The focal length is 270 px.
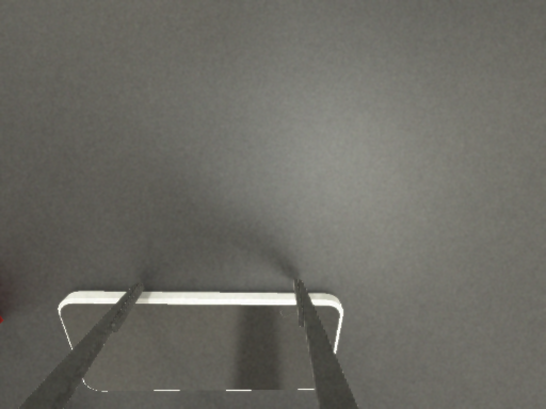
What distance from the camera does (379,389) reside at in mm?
185

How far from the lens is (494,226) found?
0.447 ft

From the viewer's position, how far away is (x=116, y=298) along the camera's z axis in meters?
0.138

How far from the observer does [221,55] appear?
102 millimetres

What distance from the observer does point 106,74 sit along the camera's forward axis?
4.08 inches

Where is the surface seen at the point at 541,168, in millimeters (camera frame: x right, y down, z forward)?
(126, -17, 125)

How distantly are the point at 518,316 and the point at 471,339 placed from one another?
0.030 meters

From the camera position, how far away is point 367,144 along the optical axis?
11.8 centimetres

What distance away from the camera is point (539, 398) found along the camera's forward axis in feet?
0.641

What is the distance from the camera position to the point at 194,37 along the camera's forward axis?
0.100 meters

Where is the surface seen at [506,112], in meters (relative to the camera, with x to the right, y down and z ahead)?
(0.100, -0.040, 0.114)
